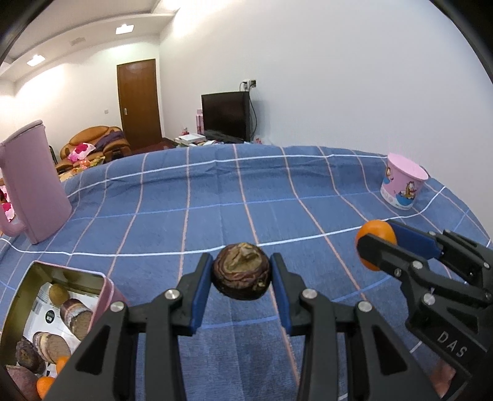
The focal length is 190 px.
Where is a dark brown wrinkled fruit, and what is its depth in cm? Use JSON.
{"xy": [242, 274], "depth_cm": 10.2}
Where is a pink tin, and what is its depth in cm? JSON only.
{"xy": [401, 194], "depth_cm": 26.3}
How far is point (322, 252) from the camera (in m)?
0.204
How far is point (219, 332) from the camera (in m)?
0.131
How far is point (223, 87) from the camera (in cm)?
170.2
